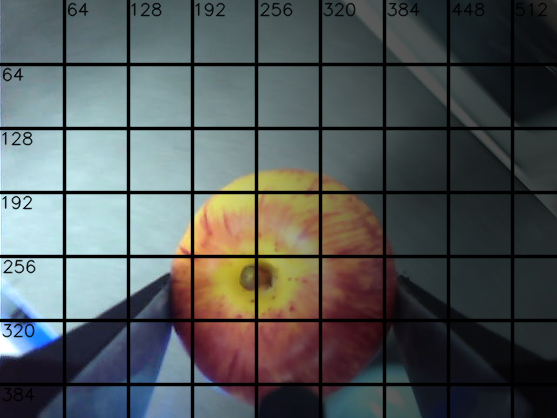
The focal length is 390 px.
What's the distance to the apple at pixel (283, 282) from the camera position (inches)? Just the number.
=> 4.5
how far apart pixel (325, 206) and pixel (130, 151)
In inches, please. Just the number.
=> 10.7
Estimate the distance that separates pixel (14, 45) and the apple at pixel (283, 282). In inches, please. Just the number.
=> 14.3
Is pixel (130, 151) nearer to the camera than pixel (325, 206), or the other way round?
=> pixel (325, 206)
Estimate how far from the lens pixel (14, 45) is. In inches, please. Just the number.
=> 13.4
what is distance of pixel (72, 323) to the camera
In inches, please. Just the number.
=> 13.0
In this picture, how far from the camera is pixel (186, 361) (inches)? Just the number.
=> 13.3
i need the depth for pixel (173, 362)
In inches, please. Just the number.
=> 13.2
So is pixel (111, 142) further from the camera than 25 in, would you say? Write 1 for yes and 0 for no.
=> 0
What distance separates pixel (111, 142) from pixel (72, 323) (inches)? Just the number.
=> 6.2
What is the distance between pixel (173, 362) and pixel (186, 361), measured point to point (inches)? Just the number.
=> 0.4
